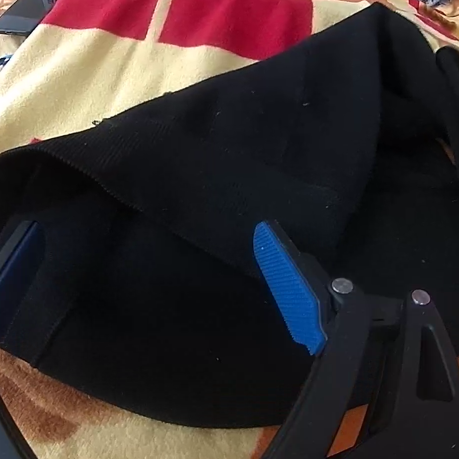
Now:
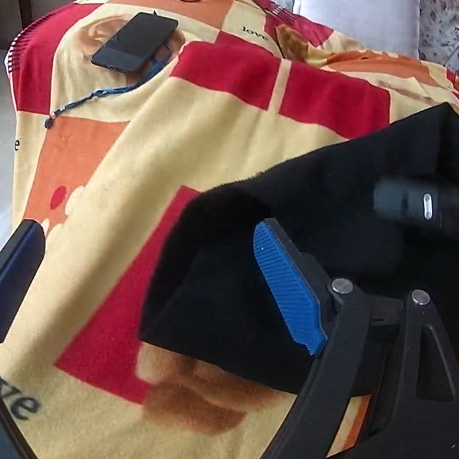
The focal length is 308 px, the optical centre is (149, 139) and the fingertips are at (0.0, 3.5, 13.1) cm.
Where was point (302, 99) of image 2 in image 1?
[189, 21]
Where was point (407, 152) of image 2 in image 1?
[337, 69]
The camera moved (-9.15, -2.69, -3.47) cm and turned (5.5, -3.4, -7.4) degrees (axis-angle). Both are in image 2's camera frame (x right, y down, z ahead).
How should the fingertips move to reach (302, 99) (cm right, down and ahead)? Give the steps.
Match in image 1: (189, 21)
Lens distortion: too large to triangulate
Depth by eye: about 26.7 cm
Right of the camera: about 14.7 cm
Down from the camera: about -3.8 cm
Offset = (right, down, depth) - fingertips = (14.7, -3.8, 26.7) - (0.0, 3.5, 13.1) = (14.7, -7.3, 13.6) cm
Between the fingers? no
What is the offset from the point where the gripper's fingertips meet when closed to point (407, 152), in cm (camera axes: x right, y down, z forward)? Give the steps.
Match in image 1: (337, 69)
Lens distortion: too large to triangulate
Depth by eye: about 18.5 cm
Right of the camera: about 21.2 cm
Down from the camera: about 1.1 cm
Offset = (right, down, depth) - fingertips = (21.2, 1.1, 18.5) - (0.0, 3.5, 13.1) = (21.2, -2.4, 5.4) cm
Between the fingers? no
